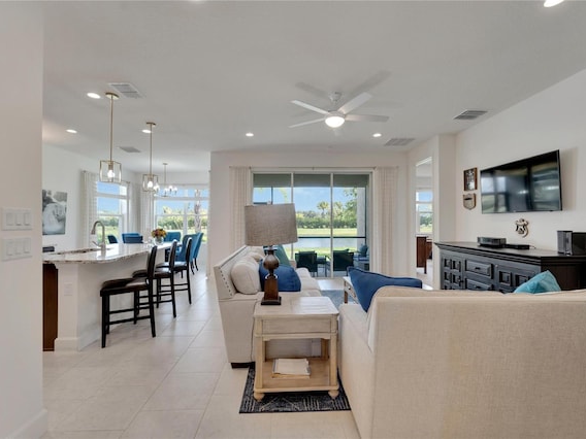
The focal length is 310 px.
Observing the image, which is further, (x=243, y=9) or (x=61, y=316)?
(x=61, y=316)

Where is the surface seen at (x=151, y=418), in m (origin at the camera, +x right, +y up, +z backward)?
(-0.89, -1.25, -1.98)

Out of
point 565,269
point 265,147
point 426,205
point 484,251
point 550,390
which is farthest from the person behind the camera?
point 426,205

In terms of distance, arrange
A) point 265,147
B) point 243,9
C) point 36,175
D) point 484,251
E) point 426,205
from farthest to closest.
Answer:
point 426,205
point 265,147
point 484,251
point 243,9
point 36,175

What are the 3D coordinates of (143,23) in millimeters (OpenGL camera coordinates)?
(-1107, 1460, -2348)

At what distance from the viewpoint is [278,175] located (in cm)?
701

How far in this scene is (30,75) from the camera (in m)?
1.78

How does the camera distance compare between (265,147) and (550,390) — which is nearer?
(550,390)

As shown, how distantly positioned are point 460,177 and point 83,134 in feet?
21.0

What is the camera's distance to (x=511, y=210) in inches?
154

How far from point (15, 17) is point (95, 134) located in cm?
413

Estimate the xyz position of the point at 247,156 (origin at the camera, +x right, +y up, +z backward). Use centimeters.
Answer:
(-98, 135, -673)

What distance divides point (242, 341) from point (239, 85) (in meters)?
2.60

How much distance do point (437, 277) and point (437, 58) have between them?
352 cm

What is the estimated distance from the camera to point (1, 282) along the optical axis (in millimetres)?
1596

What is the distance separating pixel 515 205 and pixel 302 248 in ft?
13.6

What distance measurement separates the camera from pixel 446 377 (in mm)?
1433

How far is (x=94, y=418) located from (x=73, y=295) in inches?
56.9

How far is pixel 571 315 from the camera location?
1384 millimetres

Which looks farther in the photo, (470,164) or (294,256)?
(294,256)

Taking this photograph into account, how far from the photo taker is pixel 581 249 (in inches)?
113

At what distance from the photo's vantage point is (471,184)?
4825mm

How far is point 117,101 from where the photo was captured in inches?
152
